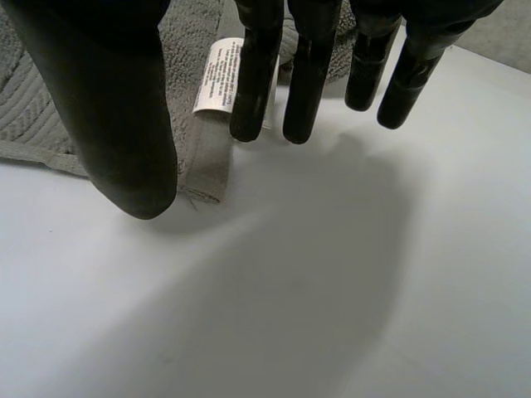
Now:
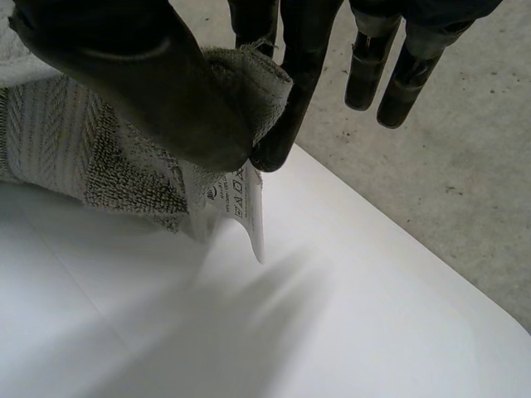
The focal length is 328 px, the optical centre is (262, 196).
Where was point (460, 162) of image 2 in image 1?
out of view
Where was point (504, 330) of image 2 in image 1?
out of view
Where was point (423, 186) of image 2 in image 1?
out of view
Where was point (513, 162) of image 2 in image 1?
out of view
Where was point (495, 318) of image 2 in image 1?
out of view
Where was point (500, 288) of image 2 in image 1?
out of view
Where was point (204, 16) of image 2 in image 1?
out of view
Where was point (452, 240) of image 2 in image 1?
out of view
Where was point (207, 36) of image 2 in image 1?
out of view
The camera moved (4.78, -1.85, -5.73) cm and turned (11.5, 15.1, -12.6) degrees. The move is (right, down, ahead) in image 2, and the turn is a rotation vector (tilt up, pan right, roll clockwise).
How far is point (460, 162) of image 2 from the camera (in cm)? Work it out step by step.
Match in image 1: out of view, so can't triangulate
Depth by eye ≈ 54.6 cm
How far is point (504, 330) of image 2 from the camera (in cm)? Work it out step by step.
Match in image 1: out of view, so can't triangulate
Depth by eye ≈ 49.2 cm
